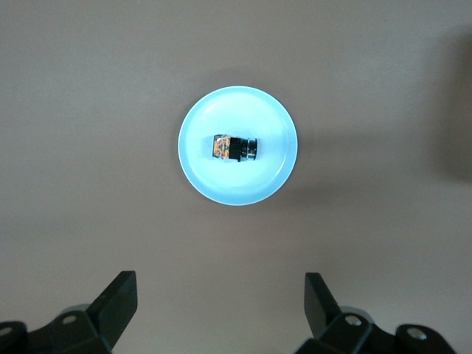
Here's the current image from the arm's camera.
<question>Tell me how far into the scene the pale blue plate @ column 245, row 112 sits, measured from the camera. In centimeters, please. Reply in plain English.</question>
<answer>Looking through the camera, the pale blue plate @ column 245, row 112 is about 44.7 centimeters away.</answer>
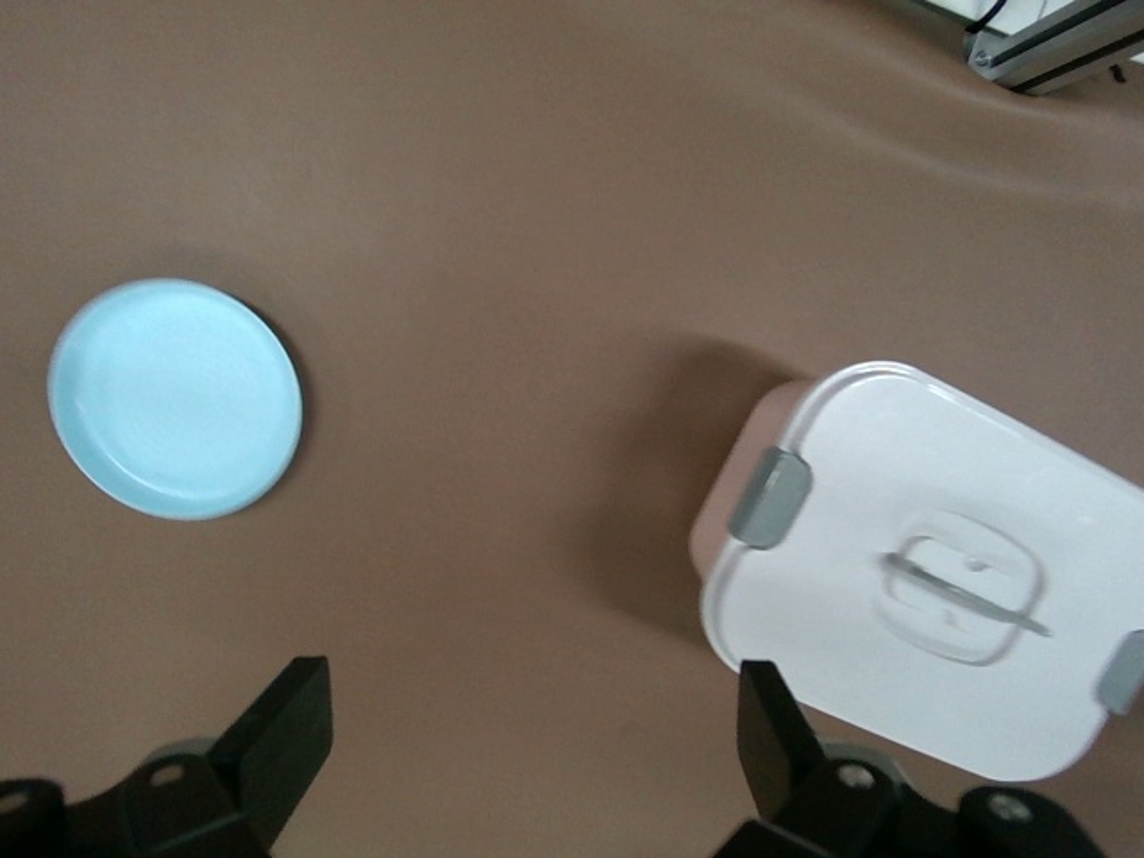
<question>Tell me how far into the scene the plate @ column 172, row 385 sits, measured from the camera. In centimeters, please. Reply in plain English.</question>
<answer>Looking through the camera, the plate @ column 172, row 385 is about 54.4 centimeters away.</answer>
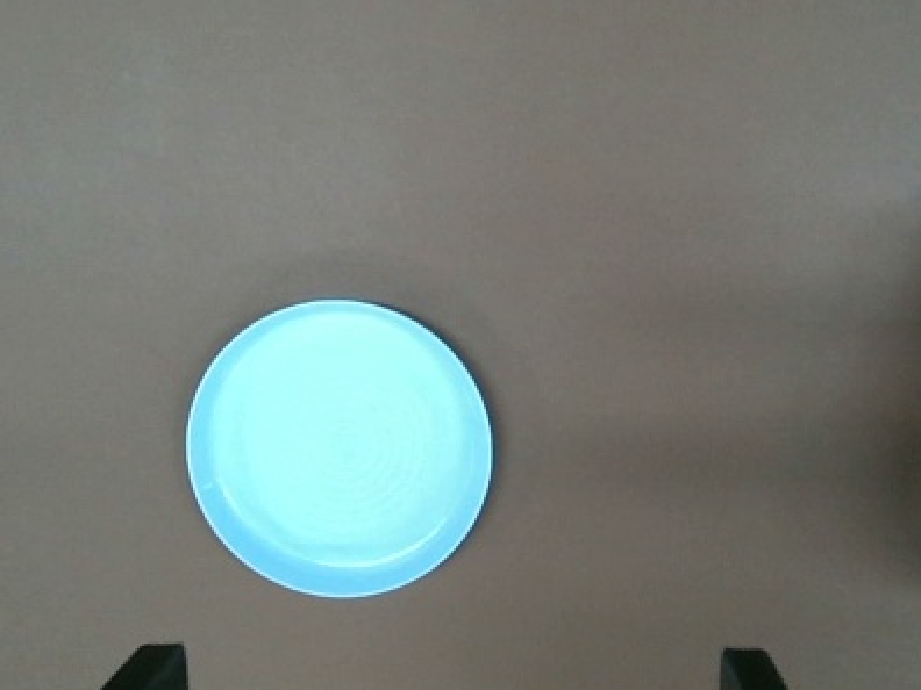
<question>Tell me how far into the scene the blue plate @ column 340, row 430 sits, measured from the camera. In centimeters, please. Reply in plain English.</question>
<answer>Looking through the camera, the blue plate @ column 340, row 430 is about 55.9 centimeters away.</answer>
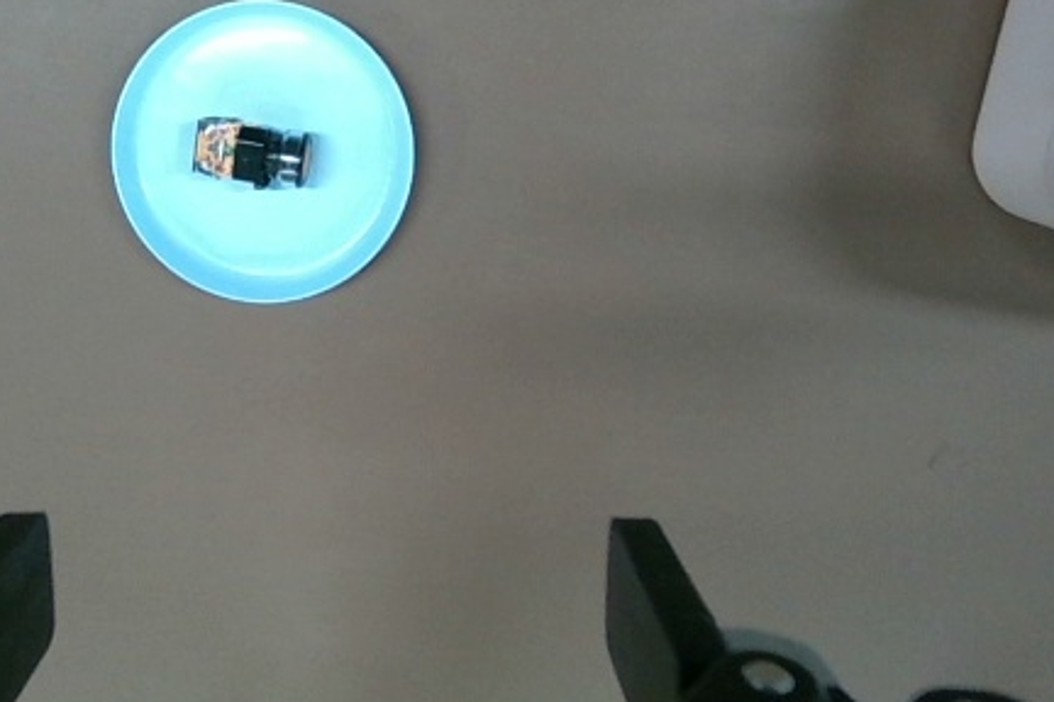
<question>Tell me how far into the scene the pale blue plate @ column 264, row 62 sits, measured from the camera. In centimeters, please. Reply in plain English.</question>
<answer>Looking through the camera, the pale blue plate @ column 264, row 62 is about 58.1 centimeters away.</answer>
